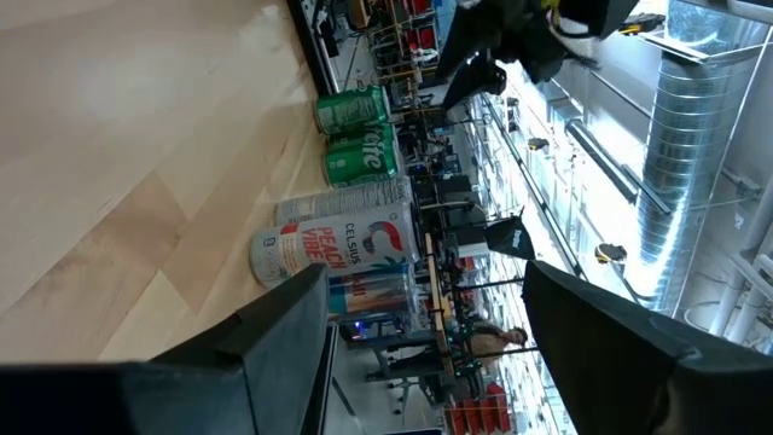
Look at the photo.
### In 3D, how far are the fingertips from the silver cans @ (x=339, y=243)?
About 245 millimeters.

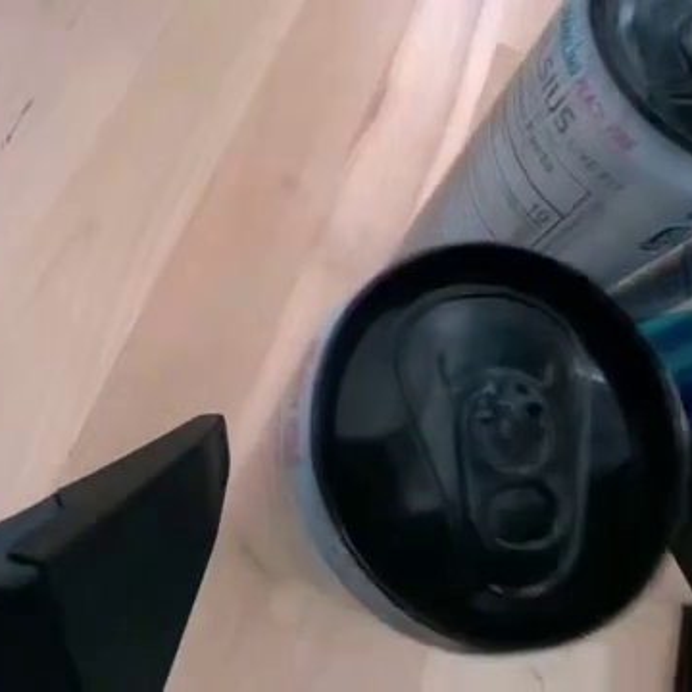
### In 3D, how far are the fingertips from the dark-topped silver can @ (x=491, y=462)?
About 23 millimeters.

